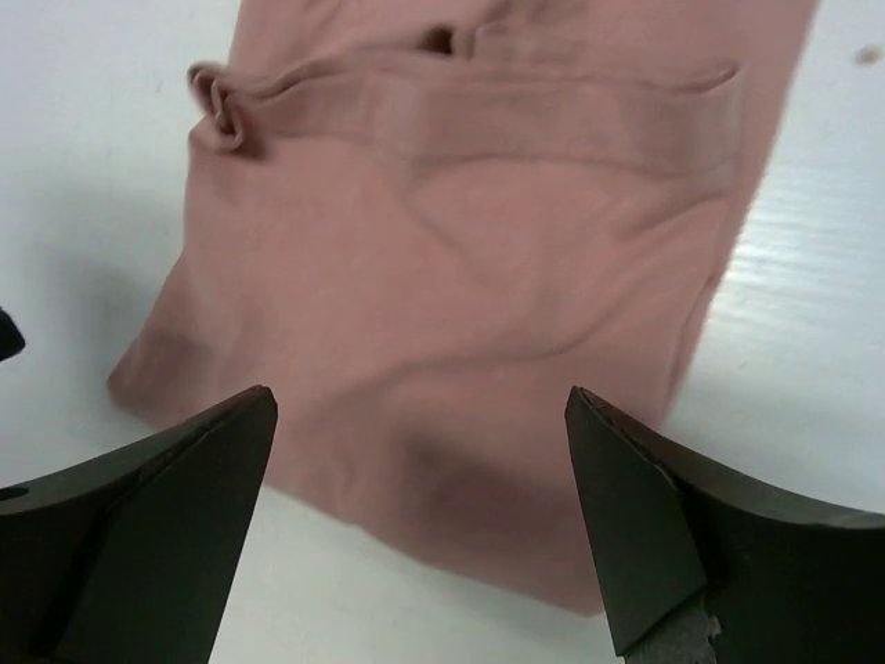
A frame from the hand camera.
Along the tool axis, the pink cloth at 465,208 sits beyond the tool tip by 4.2 inches.
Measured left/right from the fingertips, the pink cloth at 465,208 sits 0.6 inches right.
